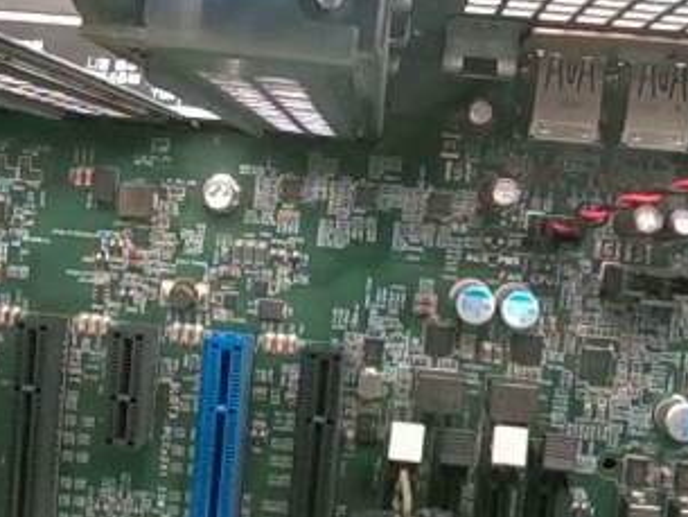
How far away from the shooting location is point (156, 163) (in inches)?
7.54

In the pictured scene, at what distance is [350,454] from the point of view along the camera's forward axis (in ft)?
0.635

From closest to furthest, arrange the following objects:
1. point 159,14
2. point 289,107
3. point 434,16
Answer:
point 159,14 < point 289,107 < point 434,16

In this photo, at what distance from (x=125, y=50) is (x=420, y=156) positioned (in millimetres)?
108

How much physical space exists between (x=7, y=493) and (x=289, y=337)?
0.232 feet

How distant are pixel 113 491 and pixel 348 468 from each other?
0.052 metres

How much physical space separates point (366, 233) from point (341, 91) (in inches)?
3.50

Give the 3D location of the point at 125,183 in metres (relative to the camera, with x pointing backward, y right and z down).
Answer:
(-0.192, -0.047, -0.016)

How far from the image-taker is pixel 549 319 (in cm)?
19.0

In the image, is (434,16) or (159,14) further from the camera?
(434,16)

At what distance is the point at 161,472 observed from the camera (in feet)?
0.643

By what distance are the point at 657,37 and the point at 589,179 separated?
4.2cm

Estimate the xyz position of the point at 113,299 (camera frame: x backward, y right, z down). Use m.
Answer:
(-0.194, -0.050, 0.009)

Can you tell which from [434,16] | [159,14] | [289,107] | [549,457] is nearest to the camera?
[159,14]

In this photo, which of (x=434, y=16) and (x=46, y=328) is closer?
(x=434, y=16)

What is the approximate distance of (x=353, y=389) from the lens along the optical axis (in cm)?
19.3

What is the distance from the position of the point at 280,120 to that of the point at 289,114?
0.012m

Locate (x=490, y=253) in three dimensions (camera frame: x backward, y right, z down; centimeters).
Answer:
(-19.0, 3.1, -0.1)

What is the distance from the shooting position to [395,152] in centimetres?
18.9

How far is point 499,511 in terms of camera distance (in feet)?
0.623

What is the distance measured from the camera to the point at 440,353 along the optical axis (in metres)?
0.191

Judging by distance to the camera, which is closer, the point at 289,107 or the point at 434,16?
the point at 289,107

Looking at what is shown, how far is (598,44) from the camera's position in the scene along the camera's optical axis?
157mm
